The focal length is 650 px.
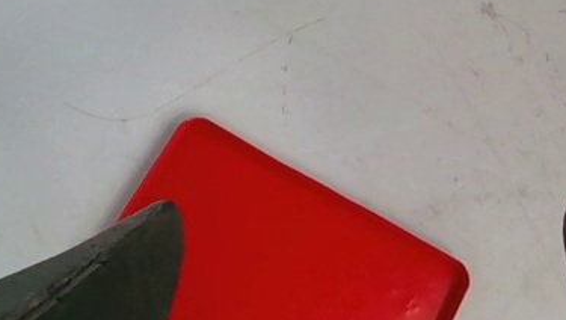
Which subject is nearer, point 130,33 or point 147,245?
point 147,245

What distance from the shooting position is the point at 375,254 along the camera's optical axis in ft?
1.31

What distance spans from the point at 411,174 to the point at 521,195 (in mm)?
76

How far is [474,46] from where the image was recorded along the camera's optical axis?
423 mm

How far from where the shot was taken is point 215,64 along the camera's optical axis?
413mm

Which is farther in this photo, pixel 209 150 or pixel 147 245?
pixel 209 150

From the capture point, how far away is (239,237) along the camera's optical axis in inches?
15.64

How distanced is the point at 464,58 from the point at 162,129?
200 mm

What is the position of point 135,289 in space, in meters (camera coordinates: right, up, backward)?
(-0.026, -0.024, -0.125)

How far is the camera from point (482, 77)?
16.57 inches

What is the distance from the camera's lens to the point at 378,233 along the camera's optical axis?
402mm

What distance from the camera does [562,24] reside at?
0.43 meters

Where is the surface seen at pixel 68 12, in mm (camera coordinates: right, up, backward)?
(-128, 90, -413)

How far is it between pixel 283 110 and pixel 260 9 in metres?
0.07

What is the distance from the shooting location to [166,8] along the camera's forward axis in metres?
0.42

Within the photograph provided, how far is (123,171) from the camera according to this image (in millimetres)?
401

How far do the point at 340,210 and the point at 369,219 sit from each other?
0.062 ft

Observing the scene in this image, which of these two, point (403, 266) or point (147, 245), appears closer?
point (147, 245)

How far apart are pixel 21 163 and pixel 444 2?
0.921 feet

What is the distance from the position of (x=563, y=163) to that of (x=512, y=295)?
0.311 feet

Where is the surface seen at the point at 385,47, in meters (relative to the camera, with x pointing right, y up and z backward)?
(0.068, 0.074, -0.420)
